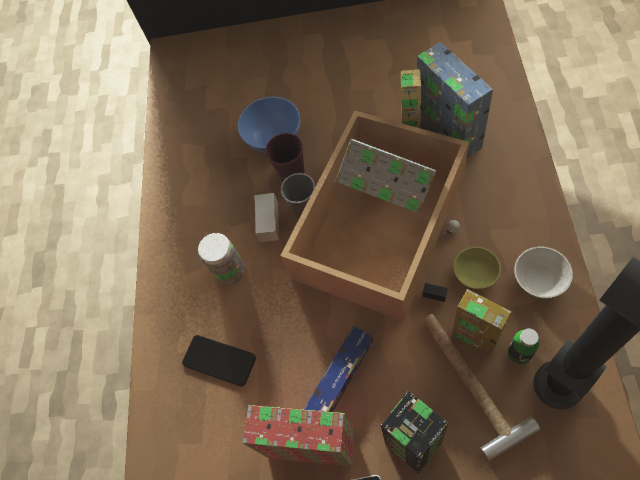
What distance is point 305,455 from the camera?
3.402ft

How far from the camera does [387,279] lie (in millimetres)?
1276

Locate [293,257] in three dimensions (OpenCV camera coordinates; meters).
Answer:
(-0.053, 0.035, 1.197)

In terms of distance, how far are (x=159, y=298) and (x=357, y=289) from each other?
0.453 meters

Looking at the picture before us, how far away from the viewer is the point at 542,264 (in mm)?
1241

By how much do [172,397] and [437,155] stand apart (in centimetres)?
76.2

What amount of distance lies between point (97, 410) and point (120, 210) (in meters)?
0.798

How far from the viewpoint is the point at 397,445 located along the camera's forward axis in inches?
38.89

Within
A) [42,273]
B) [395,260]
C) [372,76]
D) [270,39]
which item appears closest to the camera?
[395,260]

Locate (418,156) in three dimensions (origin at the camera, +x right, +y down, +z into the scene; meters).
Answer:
(0.223, -0.189, 1.368)

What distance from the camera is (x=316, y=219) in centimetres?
130.0

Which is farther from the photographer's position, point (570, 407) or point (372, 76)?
point (372, 76)

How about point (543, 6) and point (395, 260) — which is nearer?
point (395, 260)

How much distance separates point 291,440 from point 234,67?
40.30 inches

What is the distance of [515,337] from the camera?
3.653 feet

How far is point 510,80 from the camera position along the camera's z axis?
1467 millimetres

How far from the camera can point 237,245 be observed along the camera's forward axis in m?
1.363
